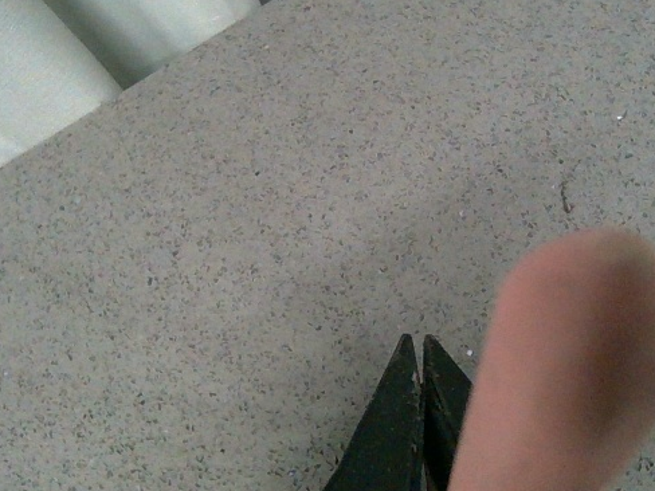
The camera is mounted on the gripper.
Q: What is the distance between the point at [39, 203] and the point at [44, 188], measured point to point? Use m.
A: 0.010 m.
Q: The point at [39, 203] is it farther from camera than the point at [89, 431]? Answer yes or no.
A: Yes.
Q: Along the optical axis, what's the offset from the point at [481, 467] to the point at [81, 203]? Use m.
A: 0.252 m.
Q: How far are the point at [89, 431] and the point at [94, 428] from each other? Use m.
A: 0.003 m.
Q: Estimate how far from the lens the point at [94, 428] is. Use m.
A: 0.265 m.
Q: So how far away from us is the point at [44, 188] in this picture? Use m.
A: 0.330 m.
Q: Straight-line distance, the point at [481, 467] to the point at [234, 251]? Use m.
A: 0.226 m.
